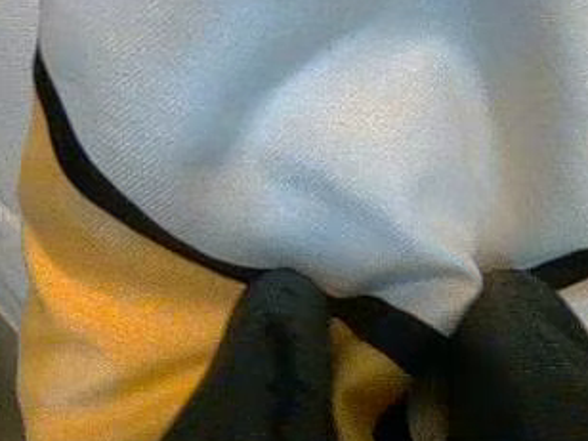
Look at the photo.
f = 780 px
What depth does the camera see the spot at (39, 121) at in centimetres? Number only. 9.4
Depth to the spot at (42, 228), please. [centimetres] Number only. 10.3
please estimate depth for the spot at (233, 176)
[centimetres] Number only. 8.6
What distance separates the spot at (287, 83) from the camera in centimetres? Number only. 8.3
How far is the spot at (291, 182) from where the picture was taken in centimetres? Number only. 8.5
depth of the spot at (396, 411)
[centimetres] Number only. 9.2
From the viewpoint of this shot, is the spot at (201, 167) under 6.5 centimeters away? No.
